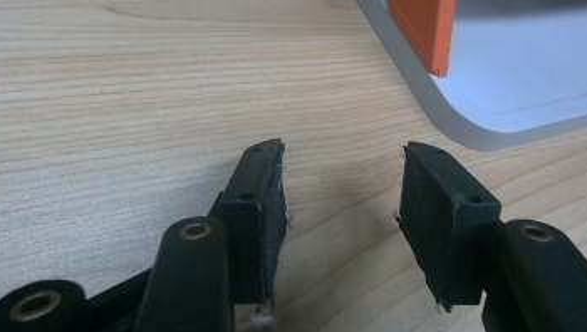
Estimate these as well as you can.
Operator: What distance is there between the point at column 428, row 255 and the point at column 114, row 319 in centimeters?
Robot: The Euclidean distance from the point at column 428, row 255 to the point at column 114, row 319 measures 6.5 cm.
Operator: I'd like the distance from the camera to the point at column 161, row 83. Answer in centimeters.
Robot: The camera depth at the point at column 161, row 83 is 12.6 cm.
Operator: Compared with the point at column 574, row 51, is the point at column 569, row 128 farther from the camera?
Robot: No.
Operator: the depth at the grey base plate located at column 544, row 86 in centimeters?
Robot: The grey base plate located at column 544, row 86 sits 15.0 cm from the camera.
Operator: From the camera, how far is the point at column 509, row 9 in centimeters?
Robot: From the viewpoint of this photo, the point at column 509, row 9 is 17.7 cm away.
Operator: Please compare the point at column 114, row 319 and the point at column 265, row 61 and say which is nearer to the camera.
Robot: Of the point at column 114, row 319 and the point at column 265, row 61, the one in front from the camera's view is the point at column 114, row 319.
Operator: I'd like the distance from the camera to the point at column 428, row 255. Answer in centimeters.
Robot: The point at column 428, row 255 is at a depth of 8.2 cm.
